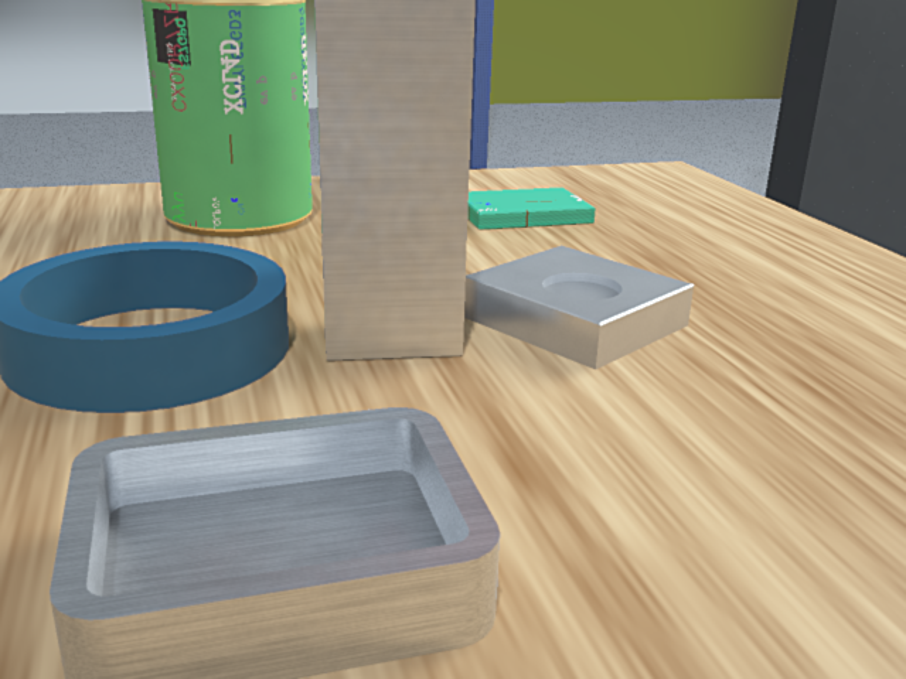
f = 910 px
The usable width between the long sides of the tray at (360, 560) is 2.1 in.
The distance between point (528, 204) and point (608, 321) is 7.0 in.
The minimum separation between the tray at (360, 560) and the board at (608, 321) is 3.6 in.
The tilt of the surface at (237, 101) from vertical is 0°.
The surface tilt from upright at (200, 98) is 0°.
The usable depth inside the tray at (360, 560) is 0.6 in.
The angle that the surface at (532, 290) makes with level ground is 1°.
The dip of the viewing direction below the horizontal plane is 23°.
